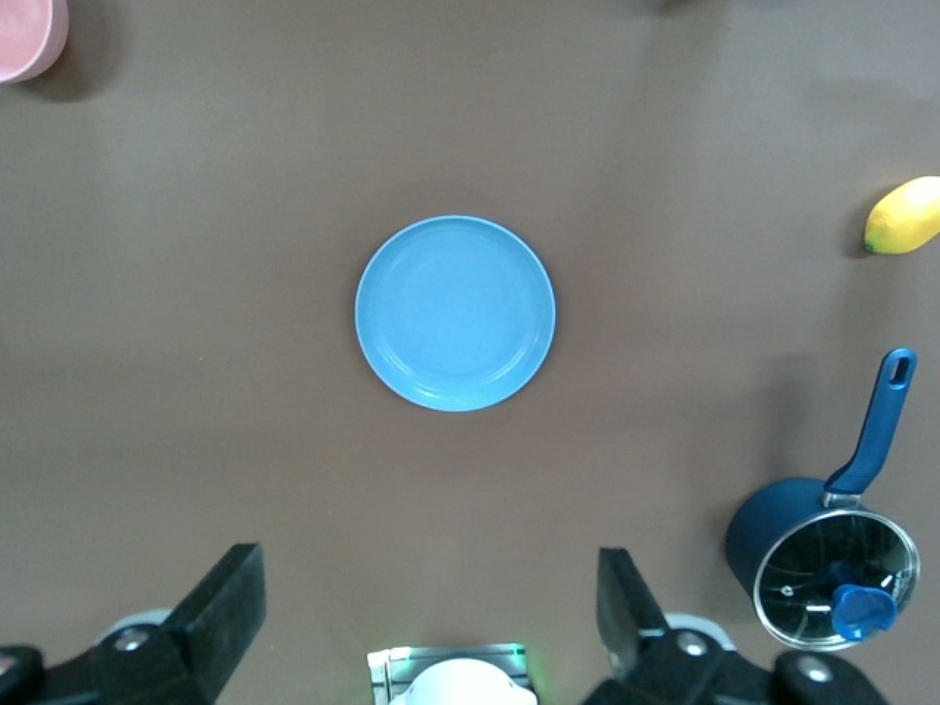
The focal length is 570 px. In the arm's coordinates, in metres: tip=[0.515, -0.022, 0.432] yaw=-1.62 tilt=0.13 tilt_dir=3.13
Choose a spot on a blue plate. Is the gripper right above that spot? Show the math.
Blue plate: pixel (456, 315)
Where the gripper would land: (456, 310)
Error right in the picture ≈ -0.001 m
Error up in the picture ≈ -0.005 m
Picture right, in the arm's axes = (cos(yaw), sin(yaw)) = (cos(-1.62), sin(-1.62)) = (-0.049, -0.999)
Picture up, in the arm's axes = (-sin(yaw), cos(yaw)) = (0.999, -0.049)
Move = error right * picture right + error up * picture up = -0.001 * (-0.049, -0.999) + (-0.005) * (0.999, -0.049) = (-0.005, 0.001) m
Goal = tip + move = (0.515, -0.022) + (-0.005, 0.001) = (0.510, -0.021) m
Distance to move = sqrt((-0.005)^2 + 0.001^2) = 0.005 m
Lined up (within 0.02 m)? 0.005 < 0.02, so yes
